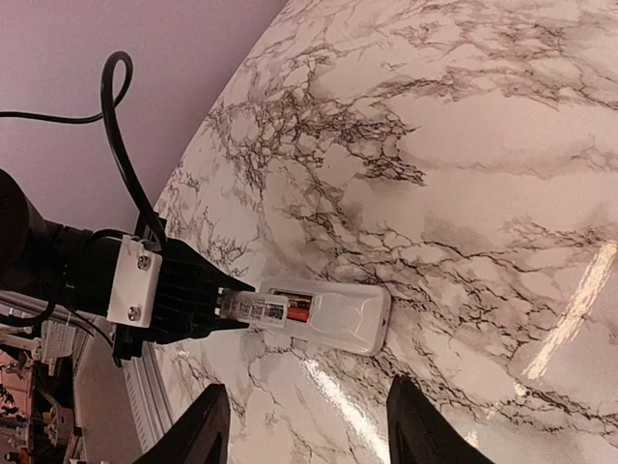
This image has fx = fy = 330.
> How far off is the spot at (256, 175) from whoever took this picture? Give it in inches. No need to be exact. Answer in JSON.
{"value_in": 17}
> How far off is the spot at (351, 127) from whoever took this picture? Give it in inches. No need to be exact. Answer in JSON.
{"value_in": 13}
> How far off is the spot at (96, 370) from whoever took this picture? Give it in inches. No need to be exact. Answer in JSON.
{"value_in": 26}
